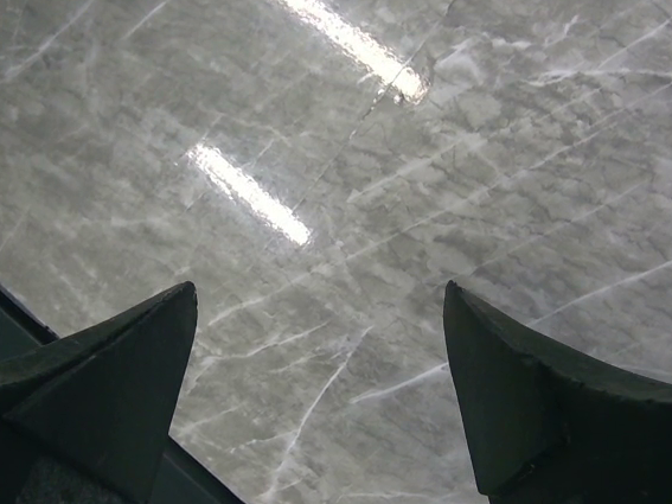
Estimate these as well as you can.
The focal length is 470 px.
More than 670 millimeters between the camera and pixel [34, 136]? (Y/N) N.
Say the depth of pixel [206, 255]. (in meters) About 0.28 meters from the camera.
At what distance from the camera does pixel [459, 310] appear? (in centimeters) I'd estimate 13 centimeters.
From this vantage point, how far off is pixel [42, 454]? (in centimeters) I'd estimate 7 centimeters.
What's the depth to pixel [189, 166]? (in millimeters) 273 millimeters from the camera.
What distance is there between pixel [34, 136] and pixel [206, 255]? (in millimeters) Around 137 millimeters, point to point.
